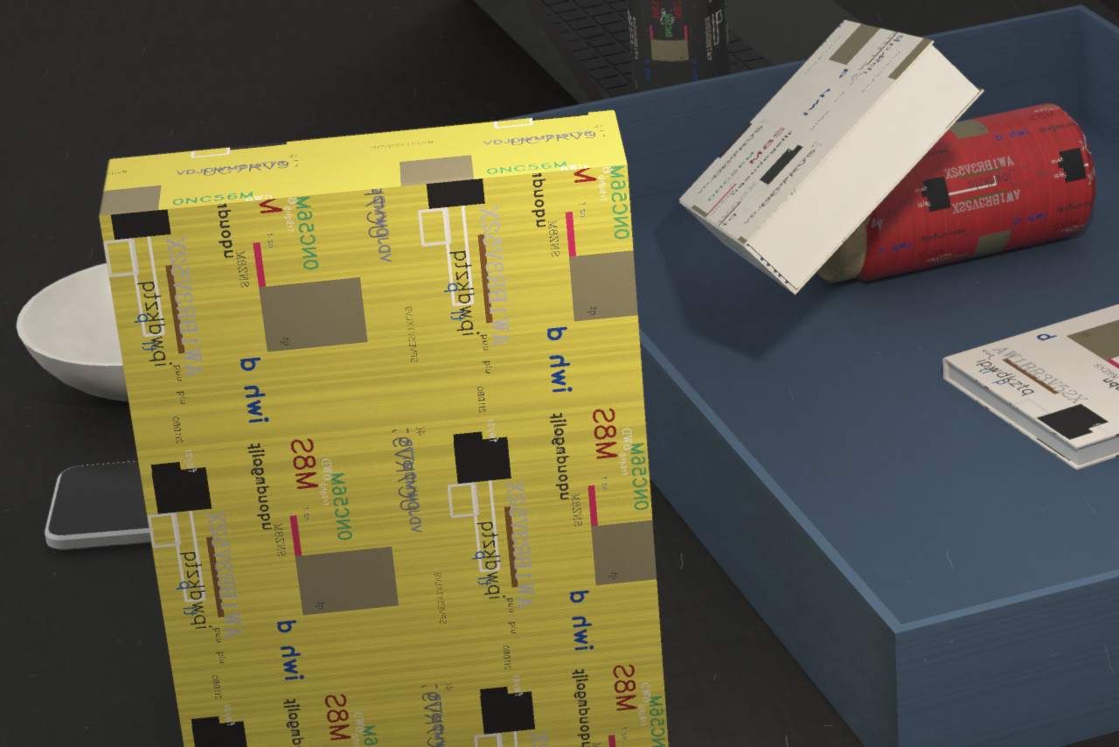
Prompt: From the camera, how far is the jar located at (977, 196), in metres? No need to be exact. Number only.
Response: 1.6

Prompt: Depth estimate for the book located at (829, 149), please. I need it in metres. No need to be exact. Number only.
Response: 1.4

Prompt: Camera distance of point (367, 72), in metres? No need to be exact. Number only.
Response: 2.0

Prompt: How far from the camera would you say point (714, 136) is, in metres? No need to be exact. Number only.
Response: 1.7

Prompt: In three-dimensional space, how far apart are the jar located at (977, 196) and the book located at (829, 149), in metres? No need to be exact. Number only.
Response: 0.2

